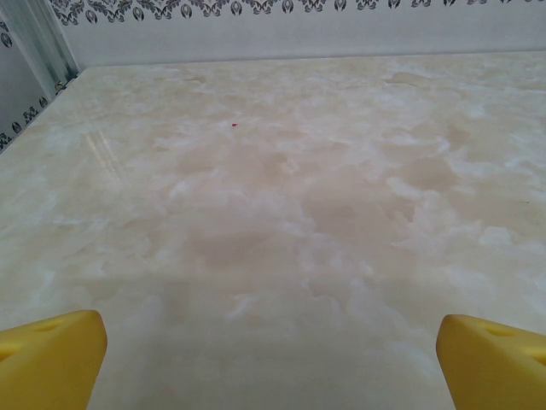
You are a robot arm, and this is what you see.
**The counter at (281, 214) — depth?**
0.219 m.

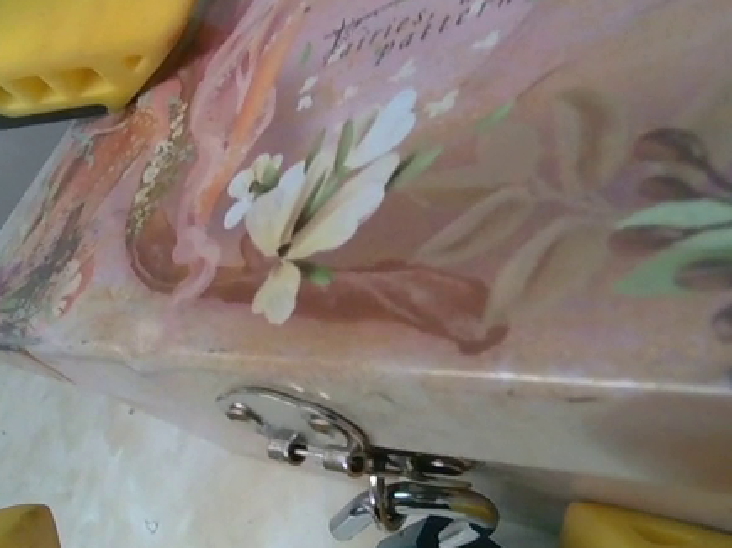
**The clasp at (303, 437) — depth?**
0.082 m.

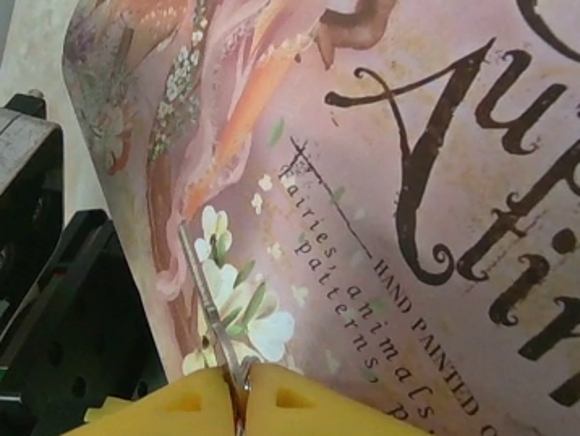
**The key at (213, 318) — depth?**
0.122 m.

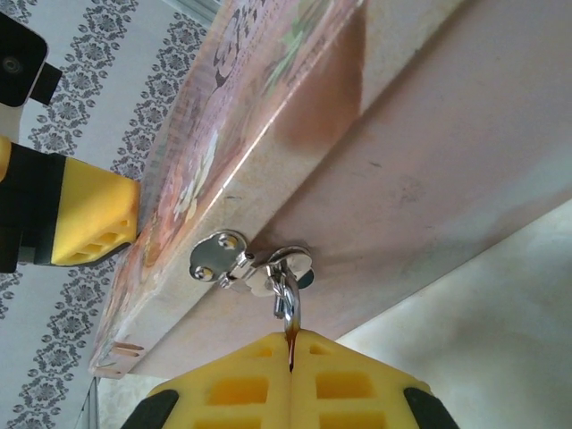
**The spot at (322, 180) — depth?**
0.083 m.

